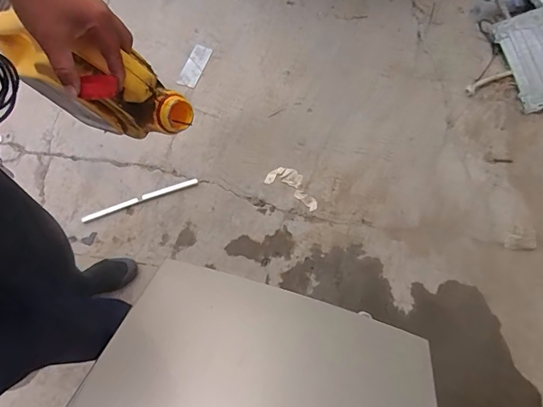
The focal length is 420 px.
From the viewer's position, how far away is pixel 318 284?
136.1 cm

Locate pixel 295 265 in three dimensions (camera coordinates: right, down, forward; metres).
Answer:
(0.077, 0.201, 1.381)

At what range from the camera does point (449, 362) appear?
1322mm

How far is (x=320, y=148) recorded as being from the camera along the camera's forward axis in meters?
1.541

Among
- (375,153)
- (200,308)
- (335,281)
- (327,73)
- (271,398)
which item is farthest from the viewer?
(327,73)

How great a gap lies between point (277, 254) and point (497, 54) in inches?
47.86

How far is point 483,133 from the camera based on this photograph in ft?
5.237

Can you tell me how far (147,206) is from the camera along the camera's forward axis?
1422 mm

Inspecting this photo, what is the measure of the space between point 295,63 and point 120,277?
105.3 cm

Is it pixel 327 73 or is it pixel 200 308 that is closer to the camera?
pixel 200 308

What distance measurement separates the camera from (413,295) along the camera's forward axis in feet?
4.520

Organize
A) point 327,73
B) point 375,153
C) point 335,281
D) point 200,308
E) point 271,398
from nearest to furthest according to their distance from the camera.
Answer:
point 271,398
point 200,308
point 335,281
point 375,153
point 327,73

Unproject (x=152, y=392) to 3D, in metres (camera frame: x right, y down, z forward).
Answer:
(-0.228, 0.361, 0.797)

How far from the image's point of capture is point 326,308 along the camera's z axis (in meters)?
0.881

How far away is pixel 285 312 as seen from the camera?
2.870ft

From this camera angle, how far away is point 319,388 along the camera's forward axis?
797mm

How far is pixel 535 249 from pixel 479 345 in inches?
15.39

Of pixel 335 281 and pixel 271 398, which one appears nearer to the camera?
pixel 271 398

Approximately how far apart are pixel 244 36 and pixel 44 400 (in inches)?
58.66

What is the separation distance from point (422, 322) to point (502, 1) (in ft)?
4.654

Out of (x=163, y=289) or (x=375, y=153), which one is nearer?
(x=163, y=289)

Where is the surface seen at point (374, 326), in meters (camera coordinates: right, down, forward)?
(0.203, 0.245, 0.863)

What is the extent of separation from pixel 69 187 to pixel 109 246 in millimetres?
268
